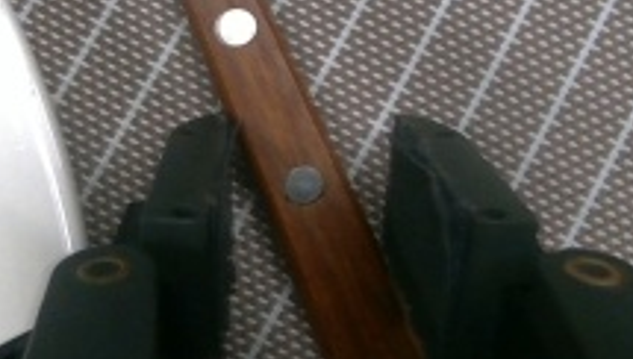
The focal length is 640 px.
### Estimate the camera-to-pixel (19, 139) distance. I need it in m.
0.073 metres.

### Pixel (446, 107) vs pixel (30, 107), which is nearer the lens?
Pixel (30, 107).

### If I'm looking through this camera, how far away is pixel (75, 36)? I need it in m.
0.108 metres.

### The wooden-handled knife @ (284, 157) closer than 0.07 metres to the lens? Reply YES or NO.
NO.

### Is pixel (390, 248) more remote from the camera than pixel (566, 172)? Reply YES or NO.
NO.

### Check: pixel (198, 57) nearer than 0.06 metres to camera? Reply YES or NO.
NO.

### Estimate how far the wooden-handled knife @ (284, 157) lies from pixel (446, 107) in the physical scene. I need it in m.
0.036 metres.

